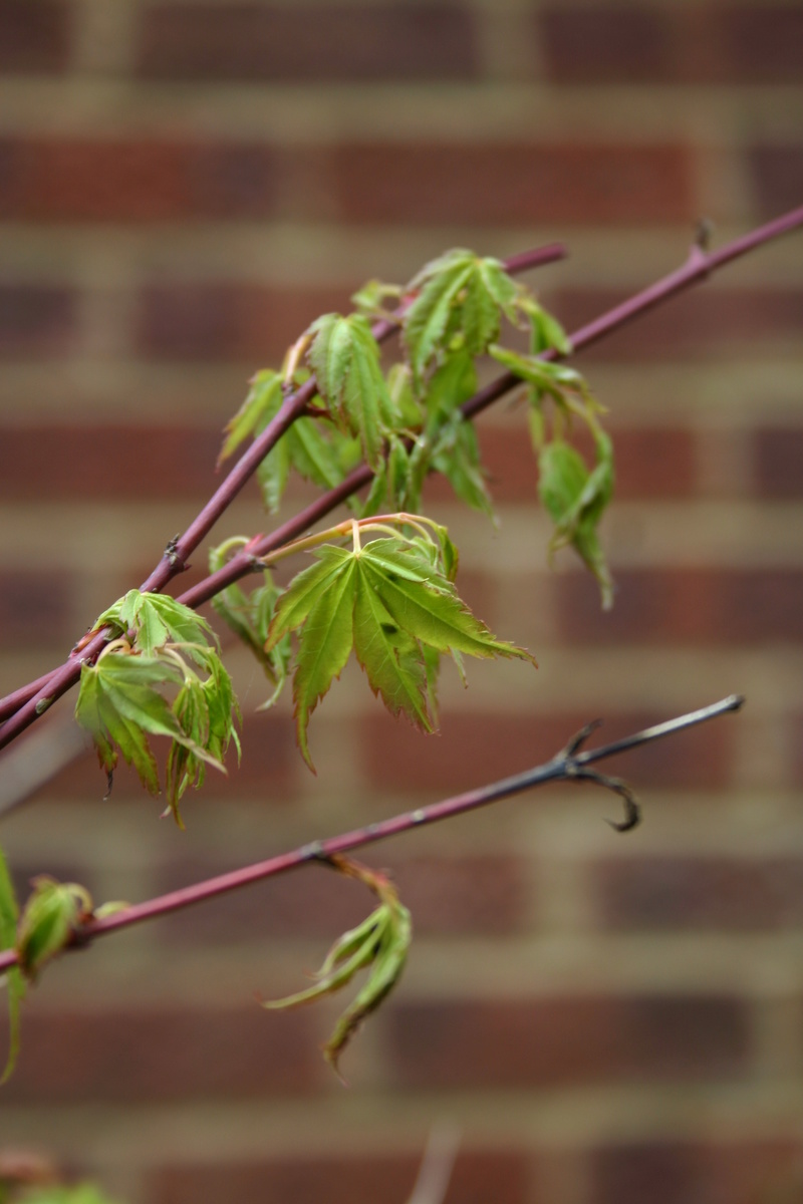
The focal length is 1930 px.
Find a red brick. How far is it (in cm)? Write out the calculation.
Position in the image: (533, 745)
Opposite edges: (363, 748), (729, 753)
Span in pixels = sqrt((729 - 363)^2 + (753 - 748)^2) = 366 px
Physical span: about 19.5 cm
Depth = focal length * physical span / span in pixels = 1930 * 19.5 / 366 = 102.8 cm
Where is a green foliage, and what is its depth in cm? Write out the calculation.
Position in the image: (379, 619)
Opposite edges: (269, 648), (454, 588)
Span in pixels = sqrt((454 - 269)^2 + (648 - 588)^2) = 194 px
Physical span: about 4.3 cm
Depth = focal length * physical span / span in pixels = 1930 * 4.3 / 194 = 42.8 cm
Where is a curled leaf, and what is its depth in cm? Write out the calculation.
Position in the image: (359, 955)
Opposite edges: (325, 1059), (387, 880)
Span in pixels = sqrt((387 - 325)^2 + (1059 - 880)^2) = 189 px
Physical span: about 4.3 cm
Depth = focal length * physical span / span in pixels = 1930 * 4.3 / 189 = 43.9 cm
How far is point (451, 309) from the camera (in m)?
0.469
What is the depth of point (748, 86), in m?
1.095
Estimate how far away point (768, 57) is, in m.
1.096
